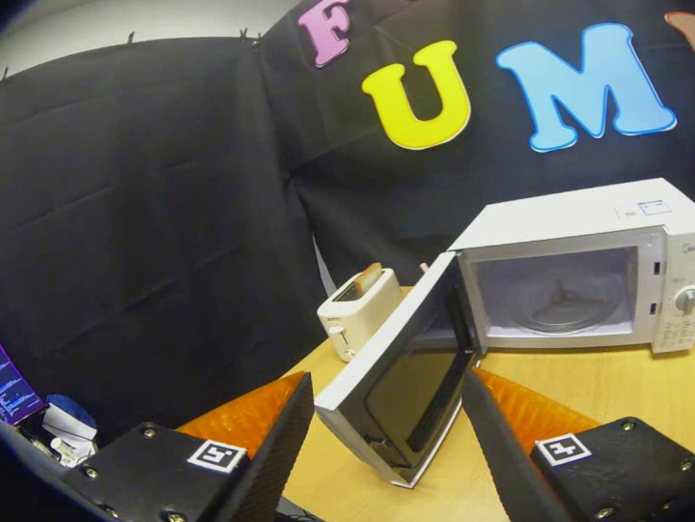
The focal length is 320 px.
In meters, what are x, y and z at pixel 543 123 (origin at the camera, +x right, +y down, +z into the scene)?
(0.422, -0.349, 0.534)

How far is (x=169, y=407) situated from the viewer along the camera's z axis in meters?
0.793

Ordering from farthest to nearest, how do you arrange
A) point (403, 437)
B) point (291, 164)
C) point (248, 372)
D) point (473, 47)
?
point (291, 164) > point (248, 372) > point (473, 47) > point (403, 437)

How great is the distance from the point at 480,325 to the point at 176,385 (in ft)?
2.961

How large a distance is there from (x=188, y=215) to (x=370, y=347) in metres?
0.835

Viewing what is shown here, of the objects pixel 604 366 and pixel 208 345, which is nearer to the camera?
pixel 604 366

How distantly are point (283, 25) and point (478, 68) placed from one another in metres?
0.856

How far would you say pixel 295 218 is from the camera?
116.0 cm

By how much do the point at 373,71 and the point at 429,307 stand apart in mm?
803

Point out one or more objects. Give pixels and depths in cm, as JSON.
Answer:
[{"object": "microwave door", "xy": [403, 379], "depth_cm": 31.4}]

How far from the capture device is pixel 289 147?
3.653 ft

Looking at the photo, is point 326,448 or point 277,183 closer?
point 326,448

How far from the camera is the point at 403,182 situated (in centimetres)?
86.8

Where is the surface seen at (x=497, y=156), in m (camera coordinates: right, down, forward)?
(0.351, -0.287, 0.652)

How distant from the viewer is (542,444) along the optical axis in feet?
0.207

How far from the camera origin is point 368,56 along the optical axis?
29.60 inches

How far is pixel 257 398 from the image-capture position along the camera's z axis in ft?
0.385

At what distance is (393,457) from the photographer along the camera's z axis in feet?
0.922
